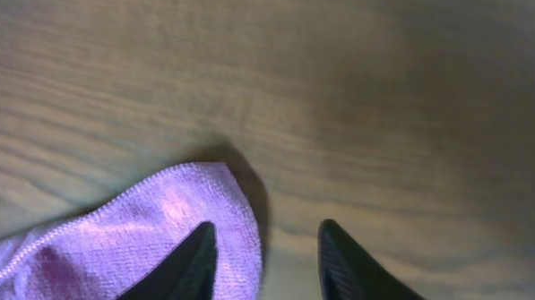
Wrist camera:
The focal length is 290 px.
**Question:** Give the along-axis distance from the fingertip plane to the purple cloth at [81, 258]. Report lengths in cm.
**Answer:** 7.1 centimeters.

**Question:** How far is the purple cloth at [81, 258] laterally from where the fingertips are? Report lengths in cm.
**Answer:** 12.3 centimeters left or so.

